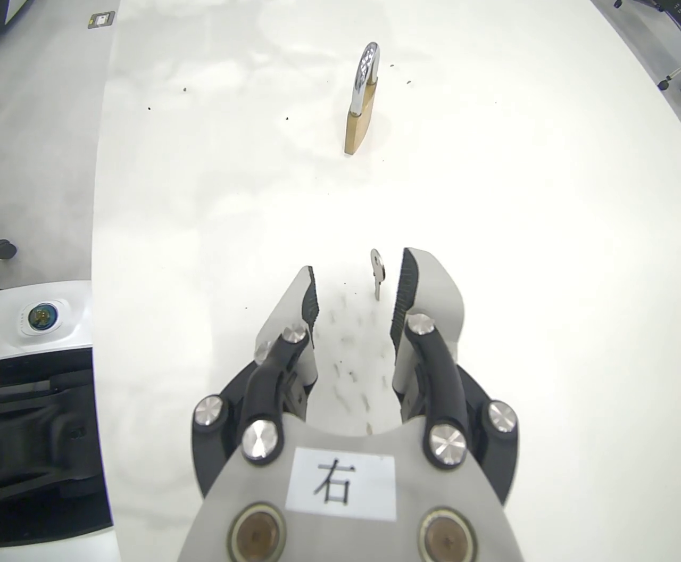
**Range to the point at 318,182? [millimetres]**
183

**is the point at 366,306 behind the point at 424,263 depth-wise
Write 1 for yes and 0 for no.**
1

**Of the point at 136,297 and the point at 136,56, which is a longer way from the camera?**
point at 136,56

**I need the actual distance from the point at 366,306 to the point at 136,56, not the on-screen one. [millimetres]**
306

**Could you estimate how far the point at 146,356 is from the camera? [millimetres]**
143

